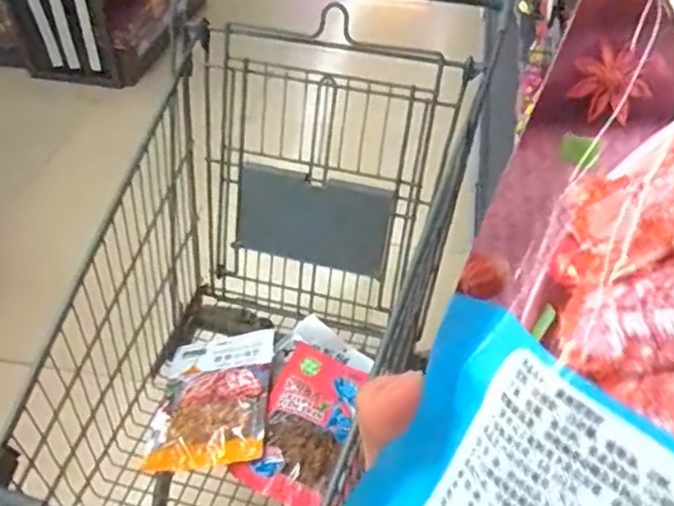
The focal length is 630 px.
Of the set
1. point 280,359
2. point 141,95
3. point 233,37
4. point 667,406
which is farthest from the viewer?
point 141,95

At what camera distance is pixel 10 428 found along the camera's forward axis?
0.705 m

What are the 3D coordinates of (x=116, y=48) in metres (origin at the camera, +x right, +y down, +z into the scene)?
(-0.923, -0.856, 2.676)

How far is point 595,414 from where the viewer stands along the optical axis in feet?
0.441

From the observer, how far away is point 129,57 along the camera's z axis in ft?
8.656

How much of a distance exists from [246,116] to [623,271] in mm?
977

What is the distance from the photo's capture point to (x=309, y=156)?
1055mm

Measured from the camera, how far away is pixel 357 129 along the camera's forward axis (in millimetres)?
1020

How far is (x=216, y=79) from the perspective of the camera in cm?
102.6

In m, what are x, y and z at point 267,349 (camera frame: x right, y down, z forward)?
(-0.118, 0.164, 1.070)

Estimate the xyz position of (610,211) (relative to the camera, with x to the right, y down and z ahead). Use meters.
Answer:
(0.058, -0.009, 0.132)

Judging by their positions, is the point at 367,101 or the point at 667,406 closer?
the point at 667,406

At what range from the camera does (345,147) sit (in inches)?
40.52

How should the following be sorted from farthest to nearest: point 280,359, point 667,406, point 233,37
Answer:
point 280,359
point 233,37
point 667,406

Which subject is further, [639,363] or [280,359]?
[280,359]

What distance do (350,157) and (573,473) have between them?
920 mm

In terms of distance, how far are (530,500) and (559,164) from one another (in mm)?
78

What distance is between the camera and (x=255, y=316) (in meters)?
1.244

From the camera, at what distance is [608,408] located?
133 mm

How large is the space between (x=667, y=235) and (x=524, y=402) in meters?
0.049

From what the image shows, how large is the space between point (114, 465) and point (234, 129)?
1.833ft

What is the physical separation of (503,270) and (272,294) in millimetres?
1042

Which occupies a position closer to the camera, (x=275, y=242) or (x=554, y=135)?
(x=554, y=135)
